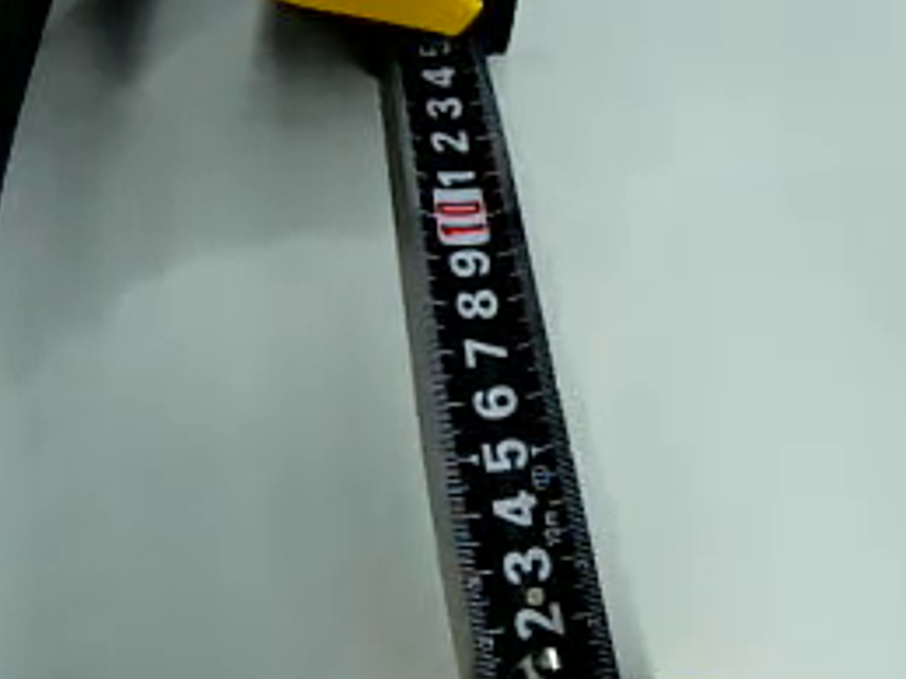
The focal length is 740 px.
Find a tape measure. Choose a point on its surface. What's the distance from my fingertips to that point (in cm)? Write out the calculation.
Where the fingertips would meet: pixel (585, 665), depth ~ 12.5 cm
Tape measure: pixel (498, 453), depth ~ 12.5 cm
Ahead = object depth - fingertip depth = 12.5 - 12.5 = 0.0 cm
Right of the fingertips ~ -1.5 cm
Down from the fingertips ~ -4.0 cm
Straight-line distance = sqrt(ahead**2 + right**2 + down**2) = sqrt(0.0**2 + (-1.5)**2 + (-4.0)**2) = 4.3 cm
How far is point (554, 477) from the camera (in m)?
0.12
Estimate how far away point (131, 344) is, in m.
0.15
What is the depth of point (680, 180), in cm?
16.4
